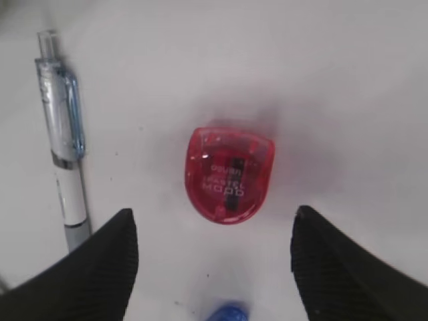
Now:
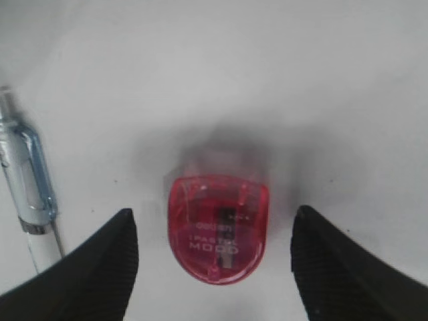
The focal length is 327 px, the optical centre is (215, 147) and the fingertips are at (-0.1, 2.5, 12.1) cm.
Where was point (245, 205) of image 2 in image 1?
[254, 155]
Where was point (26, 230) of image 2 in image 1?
[56, 163]
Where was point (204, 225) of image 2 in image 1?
[218, 168]
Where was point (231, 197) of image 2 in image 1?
[243, 147]
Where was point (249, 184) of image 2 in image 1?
[259, 138]
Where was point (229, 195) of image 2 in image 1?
[241, 145]
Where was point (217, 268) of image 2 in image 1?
[224, 208]
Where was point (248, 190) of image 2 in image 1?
[257, 143]
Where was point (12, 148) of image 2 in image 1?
[53, 86]
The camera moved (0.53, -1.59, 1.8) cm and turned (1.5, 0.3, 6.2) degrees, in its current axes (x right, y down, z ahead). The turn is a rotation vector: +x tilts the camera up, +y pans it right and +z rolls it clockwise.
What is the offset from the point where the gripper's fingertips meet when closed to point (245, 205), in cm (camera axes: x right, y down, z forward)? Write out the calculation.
Same point in image 1: (254, 155)
Lens distortion: small
With the camera's turn undone = (254, 155) rotated by (-1.5, -0.3, -6.2) degrees = (253, 159)
Parallax in y = 159 - 205 = -46 px
Pixels from centre = 159 - 147 = 12 px
Depth = (focal length * move down - pixels from centre * move ahead) / parallax = (327 * (-1.59) - 12 * 1.8) / (-46) = (-519.93 - 21.6) / (-46) = -541.53 / (-46) = 11.8 cm
Right of the camera = (x - centre x) * depth / focal length = (245 - 215) * 11.8 / 327 = 1.1 cm
Down from the camera = (y - centre y) * depth / focal length = (205 - 147) * 11.8 / 327 = 2.1 cm
Offset = (right, down, depth) - fingertips = (1.1, 2.1, 11.8) - (-0.1, 2.5, 12.1) = (1.2, -0.4, -0.3) cm
Would the fingertips close on that exact spot? yes
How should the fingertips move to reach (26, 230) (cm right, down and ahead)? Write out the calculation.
Same point in image 1: (56, 163)
Lens distortion: small
With the camera's turn undone = (56, 163) rotated by (-1.5, -0.3, -6.2) degrees = (57, 189)
Parallax in y = 189 - 230 = -41 px
Pixels from centre = 189 - 147 = 42 px
Depth = (focal length * move down - pixels from centre * move ahead) / parallax = (327 * (-1.59) - 42 * 1.8) / (-41) = (-519.93 - 75.6) / (-41) = -595.53 / (-41) = 14.5 cm
Right of the camera = (x - centre x) * depth / focal length = (26 - 215) * 14.5 / 327 = -8.4 cm
Down from the camera = (y - centre y) * depth / focal length = (230 - 147) * 14.5 / 327 = 3.7 cm
Offset = (right, down, depth) - fingertips = (-8.4, 3.7, 14.5) - (-0.1, 2.5, 12.1) = (-8.3, 1.2, 2.4) cm
Would the fingertips close on that exact spot? no
